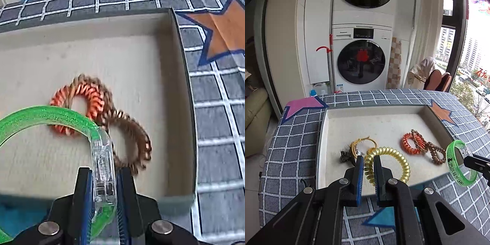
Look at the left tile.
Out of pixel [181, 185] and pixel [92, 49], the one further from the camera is pixel [92, 49].
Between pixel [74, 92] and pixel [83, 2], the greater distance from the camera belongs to pixel [83, 2].
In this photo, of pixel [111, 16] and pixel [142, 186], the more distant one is pixel [111, 16].
